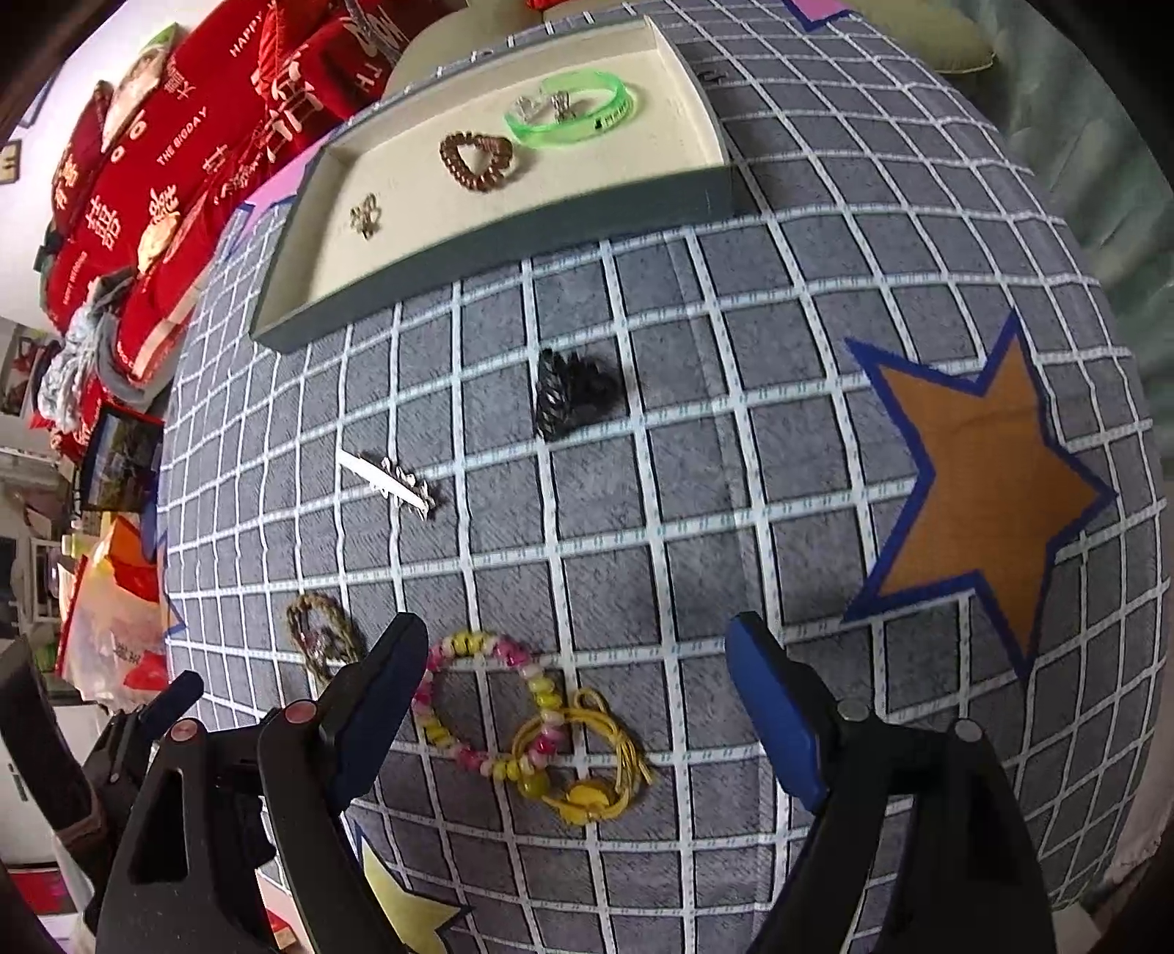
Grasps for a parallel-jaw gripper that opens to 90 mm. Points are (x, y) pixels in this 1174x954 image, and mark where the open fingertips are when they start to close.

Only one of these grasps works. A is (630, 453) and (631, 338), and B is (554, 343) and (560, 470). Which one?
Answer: B

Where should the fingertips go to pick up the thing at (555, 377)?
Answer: [[497, 397], [630, 393]]

